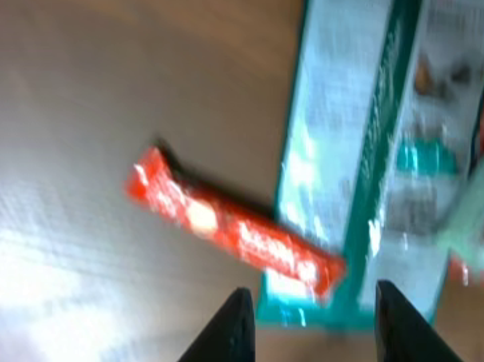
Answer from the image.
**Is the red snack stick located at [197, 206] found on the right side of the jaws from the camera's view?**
nope

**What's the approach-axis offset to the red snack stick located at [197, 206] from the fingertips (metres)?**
Something like 0.173 metres.

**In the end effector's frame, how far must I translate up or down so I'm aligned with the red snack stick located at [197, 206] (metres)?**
You'd move 0.072 metres down.

